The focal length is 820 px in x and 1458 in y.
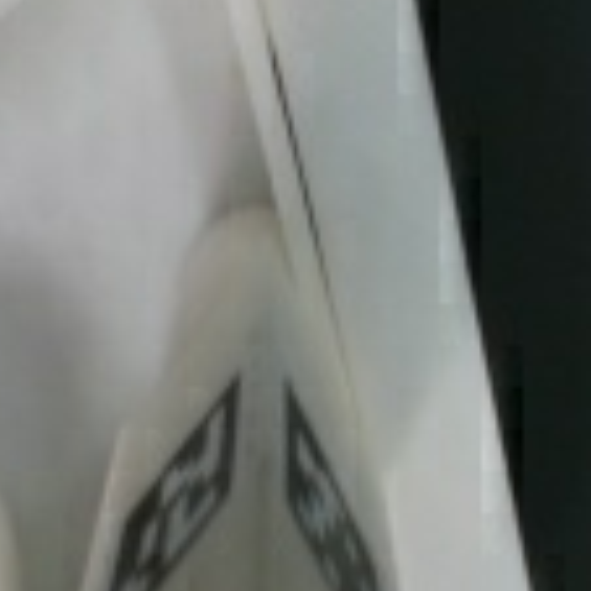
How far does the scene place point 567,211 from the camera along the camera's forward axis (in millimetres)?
158

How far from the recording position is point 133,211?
0.15 meters

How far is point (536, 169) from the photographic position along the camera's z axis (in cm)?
15.6

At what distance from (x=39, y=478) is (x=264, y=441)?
0.284 ft

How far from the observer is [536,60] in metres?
0.15

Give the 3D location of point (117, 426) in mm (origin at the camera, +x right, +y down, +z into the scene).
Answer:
(-35, 14, 161)

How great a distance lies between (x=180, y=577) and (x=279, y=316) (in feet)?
0.12

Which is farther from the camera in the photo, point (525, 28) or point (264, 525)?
point (525, 28)

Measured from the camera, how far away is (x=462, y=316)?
130 mm

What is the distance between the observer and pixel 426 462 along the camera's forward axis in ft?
0.44

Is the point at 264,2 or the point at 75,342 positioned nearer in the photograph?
the point at 264,2

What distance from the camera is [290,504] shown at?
0.290ft

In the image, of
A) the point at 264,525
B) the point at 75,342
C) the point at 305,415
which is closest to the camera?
the point at 264,525

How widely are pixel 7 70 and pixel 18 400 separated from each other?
0.04 m

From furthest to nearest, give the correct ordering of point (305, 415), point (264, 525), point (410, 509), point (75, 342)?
point (75, 342), point (410, 509), point (305, 415), point (264, 525)

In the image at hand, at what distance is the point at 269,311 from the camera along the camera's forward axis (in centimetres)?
11.7

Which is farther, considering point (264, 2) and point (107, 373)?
point (107, 373)

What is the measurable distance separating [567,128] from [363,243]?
50mm

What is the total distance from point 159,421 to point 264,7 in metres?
0.04

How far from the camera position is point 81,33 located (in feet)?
0.48

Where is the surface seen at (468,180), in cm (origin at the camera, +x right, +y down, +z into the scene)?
(3.2, -1.2, 15.6)

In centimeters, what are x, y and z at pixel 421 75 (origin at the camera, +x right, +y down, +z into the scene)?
(1.9, -1.8, 12.3)
